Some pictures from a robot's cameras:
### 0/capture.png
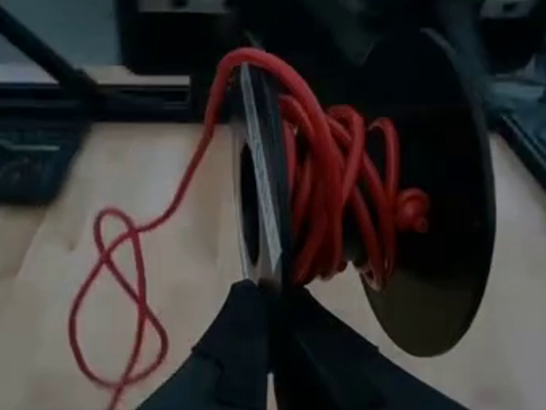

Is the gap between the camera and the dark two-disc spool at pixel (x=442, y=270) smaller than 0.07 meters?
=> no
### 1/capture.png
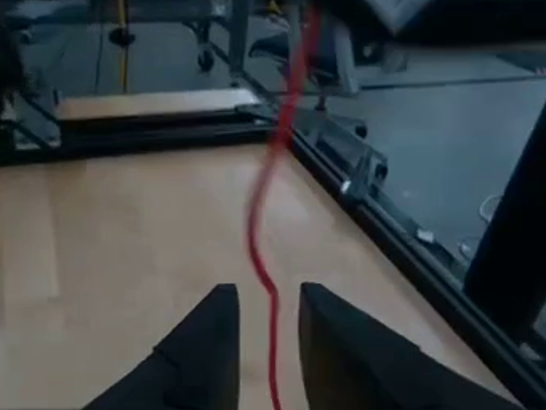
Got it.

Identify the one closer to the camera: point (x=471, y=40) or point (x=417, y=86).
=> point (x=471, y=40)
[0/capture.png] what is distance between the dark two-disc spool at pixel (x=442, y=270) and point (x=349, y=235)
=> approx. 0.019 meters
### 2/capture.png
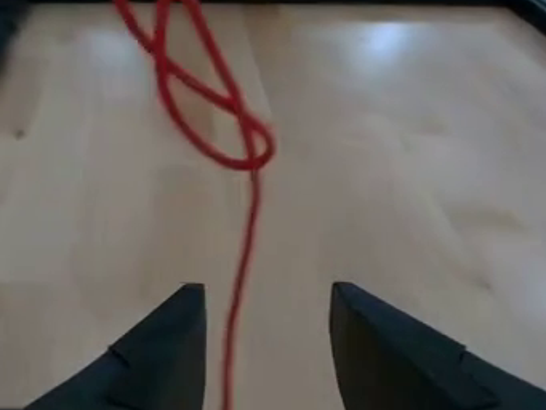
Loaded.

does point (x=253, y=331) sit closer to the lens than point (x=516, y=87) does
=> yes
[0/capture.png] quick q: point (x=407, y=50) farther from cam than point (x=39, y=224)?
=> no
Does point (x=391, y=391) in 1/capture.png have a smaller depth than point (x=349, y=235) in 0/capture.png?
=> yes
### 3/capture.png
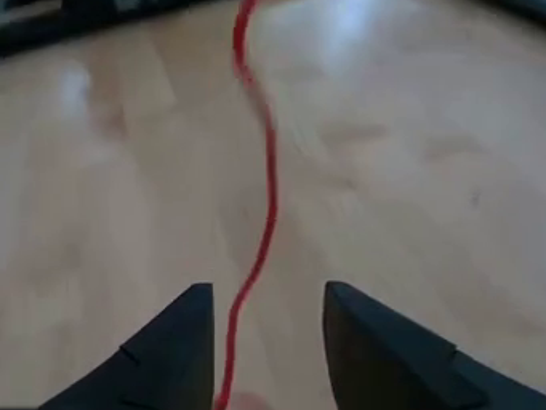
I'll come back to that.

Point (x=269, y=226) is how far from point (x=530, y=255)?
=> approx. 0.134 meters
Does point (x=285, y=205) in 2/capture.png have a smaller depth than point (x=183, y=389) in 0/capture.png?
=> no
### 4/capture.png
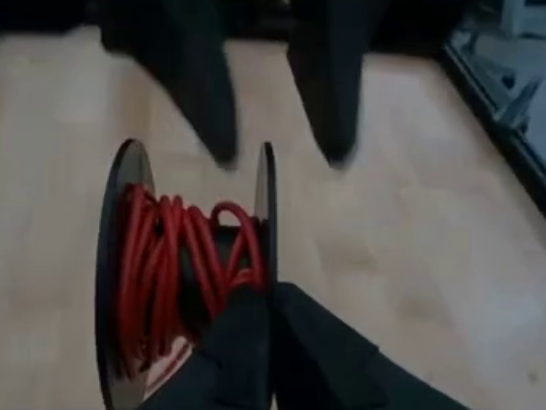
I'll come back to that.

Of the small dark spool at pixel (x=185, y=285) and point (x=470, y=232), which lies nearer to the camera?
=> the small dark spool at pixel (x=185, y=285)
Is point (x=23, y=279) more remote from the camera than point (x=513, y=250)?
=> no
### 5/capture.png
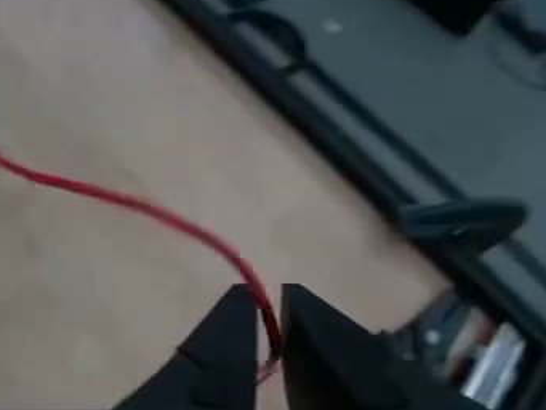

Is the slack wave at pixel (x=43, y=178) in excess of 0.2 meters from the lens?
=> yes
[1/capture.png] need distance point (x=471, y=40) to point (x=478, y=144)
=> approx. 2.910 meters
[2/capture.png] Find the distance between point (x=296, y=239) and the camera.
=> approx. 0.289 meters
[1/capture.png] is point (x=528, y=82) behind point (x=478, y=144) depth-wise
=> yes
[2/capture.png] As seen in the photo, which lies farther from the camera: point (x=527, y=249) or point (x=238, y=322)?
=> point (x=527, y=249)
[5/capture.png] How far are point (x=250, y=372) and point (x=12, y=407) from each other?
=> approx. 0.231 meters
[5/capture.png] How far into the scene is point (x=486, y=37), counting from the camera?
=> approx. 2.113 meters
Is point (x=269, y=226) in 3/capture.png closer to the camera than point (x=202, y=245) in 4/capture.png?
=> no
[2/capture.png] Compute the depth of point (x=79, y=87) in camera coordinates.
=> approx. 0.390 meters
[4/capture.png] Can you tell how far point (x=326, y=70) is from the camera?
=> approx. 0.155 meters
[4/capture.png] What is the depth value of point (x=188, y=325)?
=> approx. 0.118 meters
